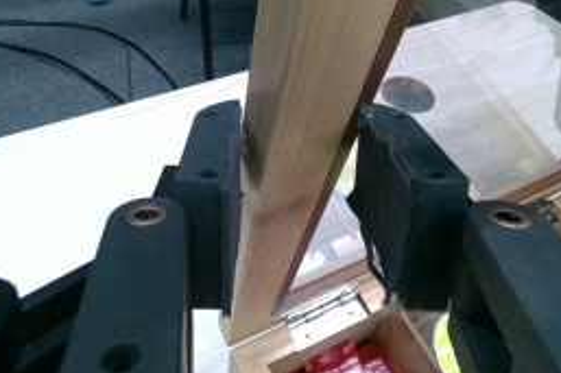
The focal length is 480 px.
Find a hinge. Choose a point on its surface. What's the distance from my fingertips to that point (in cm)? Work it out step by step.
Where the fingertips would meet: at (302, 151), depth ~ 11.4 cm
Hinge: at (337, 310), depth ~ 22.0 cm
Forward = object depth - fingertip depth = 22.0 - 11.4 = 10.6 cm
Right of the fingertips ~ 2.5 cm
Down from the fingertips ~ 8.1 cm
Total distance = sqrt(forward**2 + right**2 + down**2) = sqrt(10.6**2 + 2.5**2 + 8.1**2) = 13.6 cm
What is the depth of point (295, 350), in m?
0.207
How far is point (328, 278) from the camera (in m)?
0.212
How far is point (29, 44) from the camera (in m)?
1.419
